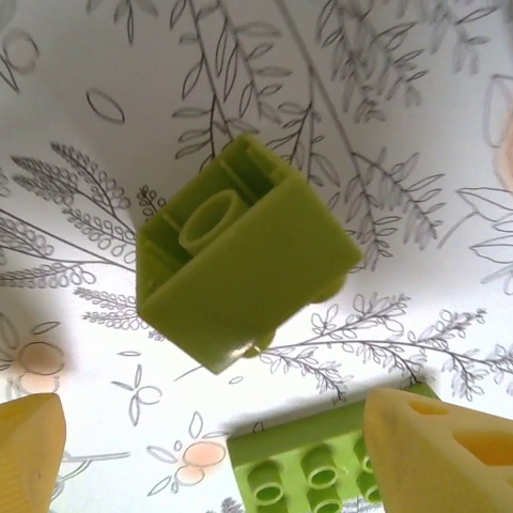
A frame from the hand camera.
how much distance between gripper fingers and the lime green brick at pixel (244,248)
Measure in cm. No need to be exact.
Answer:
5 centimetres
